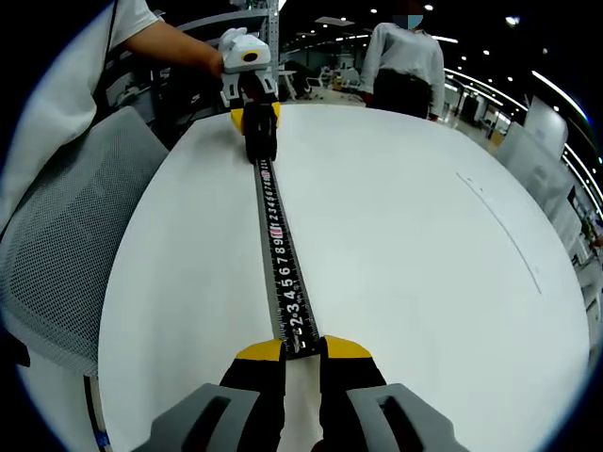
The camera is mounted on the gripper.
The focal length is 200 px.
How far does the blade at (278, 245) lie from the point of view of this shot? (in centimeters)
16.8
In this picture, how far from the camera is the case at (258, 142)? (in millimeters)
252
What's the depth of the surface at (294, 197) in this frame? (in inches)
8.6
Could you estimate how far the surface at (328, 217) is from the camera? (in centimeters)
19.9
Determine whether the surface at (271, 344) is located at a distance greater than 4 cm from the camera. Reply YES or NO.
YES
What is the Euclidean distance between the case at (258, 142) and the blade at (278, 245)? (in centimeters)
16.9
